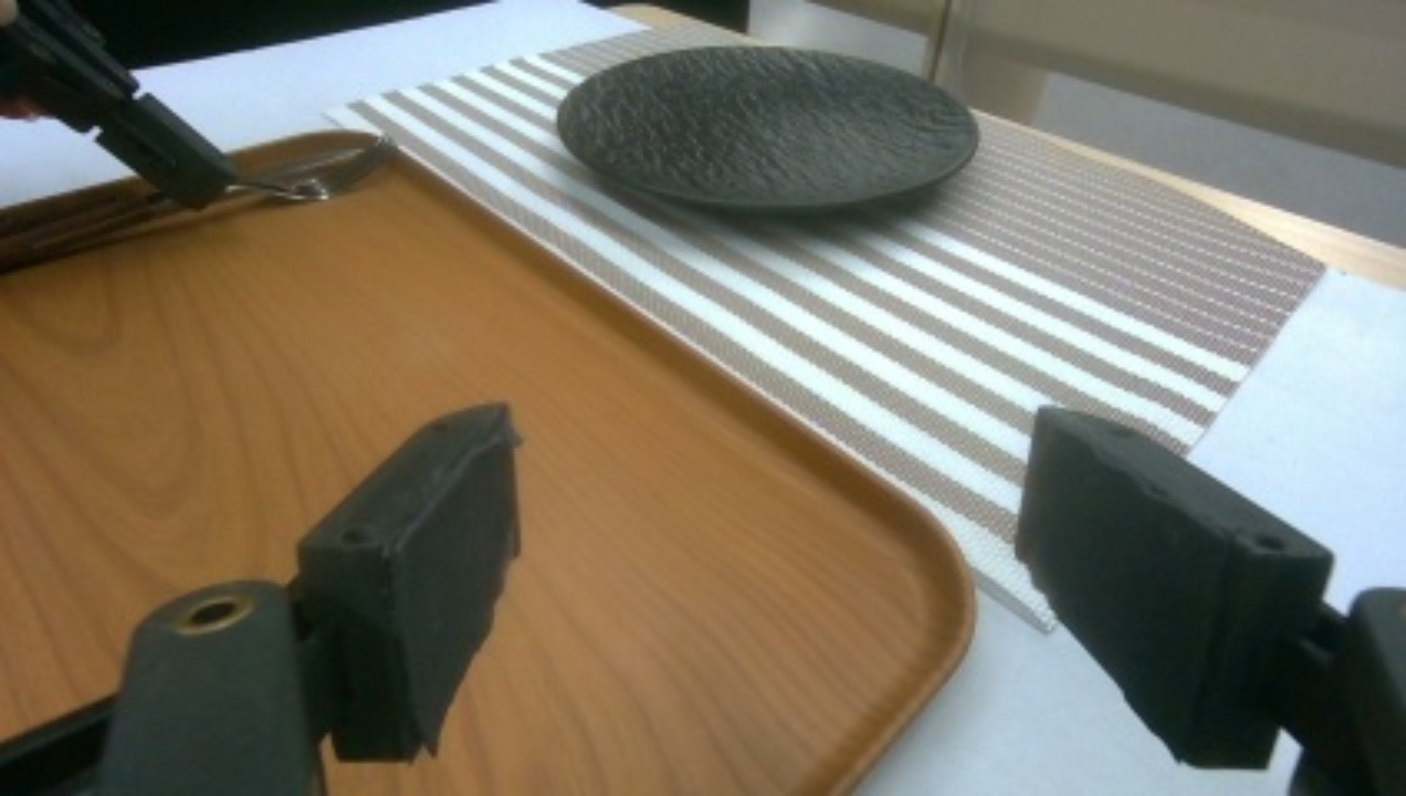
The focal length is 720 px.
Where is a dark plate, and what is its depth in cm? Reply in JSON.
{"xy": [744, 127], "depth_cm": 37.9}
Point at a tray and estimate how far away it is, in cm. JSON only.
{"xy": [731, 638], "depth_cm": 17.2}
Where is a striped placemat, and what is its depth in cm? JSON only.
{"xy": [1056, 286], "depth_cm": 29.2}
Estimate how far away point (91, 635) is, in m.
0.17
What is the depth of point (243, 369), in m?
0.24
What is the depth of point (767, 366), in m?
0.25
